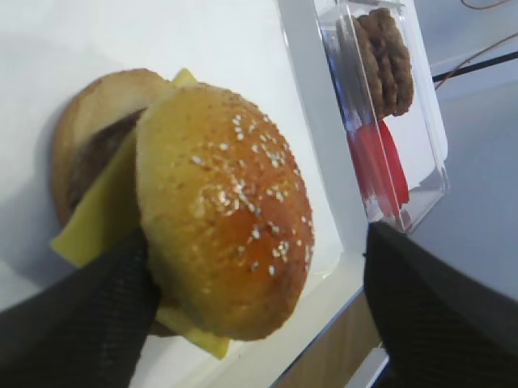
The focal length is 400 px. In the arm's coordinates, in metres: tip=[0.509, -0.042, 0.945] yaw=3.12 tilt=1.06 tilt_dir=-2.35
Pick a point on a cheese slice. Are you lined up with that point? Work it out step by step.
Cheese slice: at (105, 216)
Spot straight below the gripper: (263, 266)
Error right in the picture ~ -0.030 m
Error up in the picture ~ 0.016 m
Picture right, in the arm's axes = (cos(yaw), sin(yaw)) = (cos(3.12), sin(3.12)) = (-1.000, 0.022)
Picture up, in the arm's axes = (-sin(yaw), cos(yaw)) = (-0.022, -1.000)
Move = error right * picture right + error up * picture up = -0.030 * (-1.000, 0.022) + 0.016 * (-0.022, -1.000) = (0.030, -0.017) m
New position = tip + move = (0.509, -0.042) + (0.030, -0.017) = (0.539, -0.059) m
Length of the move = sqrt(0.030**2 + (-0.017)**2) = 0.034 m
Lined up (within 0.02 m)? 0.034 >= 0.02, so no
